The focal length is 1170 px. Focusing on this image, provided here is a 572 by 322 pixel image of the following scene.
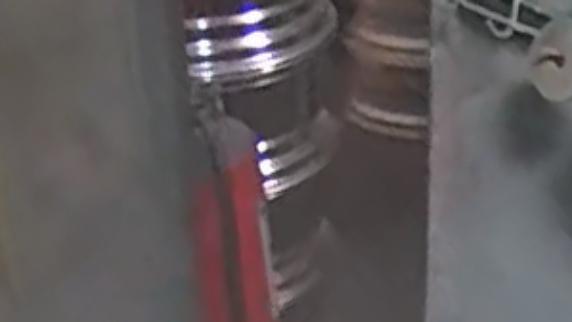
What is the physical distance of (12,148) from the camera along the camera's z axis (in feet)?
4.046

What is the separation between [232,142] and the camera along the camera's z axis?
58.22 inches

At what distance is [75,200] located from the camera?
1.330 meters

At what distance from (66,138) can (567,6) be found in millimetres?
701

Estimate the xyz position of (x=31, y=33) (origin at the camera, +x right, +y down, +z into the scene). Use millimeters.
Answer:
(-258, -129, 1190)

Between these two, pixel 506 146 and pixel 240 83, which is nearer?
pixel 506 146

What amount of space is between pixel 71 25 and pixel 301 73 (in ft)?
2.257

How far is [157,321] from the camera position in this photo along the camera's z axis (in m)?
1.492

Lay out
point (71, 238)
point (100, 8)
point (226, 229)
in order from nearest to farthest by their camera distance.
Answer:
point (100, 8) < point (71, 238) < point (226, 229)

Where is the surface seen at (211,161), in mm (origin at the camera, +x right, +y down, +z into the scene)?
(-94, 1, 1470)

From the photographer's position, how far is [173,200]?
1.441m

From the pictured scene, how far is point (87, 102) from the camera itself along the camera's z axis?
127.0 cm

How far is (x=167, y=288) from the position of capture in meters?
1.484

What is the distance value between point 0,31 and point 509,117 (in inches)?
22.92

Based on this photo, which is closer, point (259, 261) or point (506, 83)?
point (506, 83)

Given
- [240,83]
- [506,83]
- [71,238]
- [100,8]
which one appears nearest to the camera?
[506,83]

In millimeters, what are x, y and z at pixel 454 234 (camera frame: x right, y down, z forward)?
(128, 56, 883)

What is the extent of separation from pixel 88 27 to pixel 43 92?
83 millimetres

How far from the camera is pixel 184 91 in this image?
4.552ft

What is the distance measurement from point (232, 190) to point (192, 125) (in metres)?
0.125

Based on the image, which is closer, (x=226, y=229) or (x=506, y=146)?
(x=506, y=146)

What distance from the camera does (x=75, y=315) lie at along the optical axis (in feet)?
4.584

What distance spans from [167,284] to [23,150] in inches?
12.68
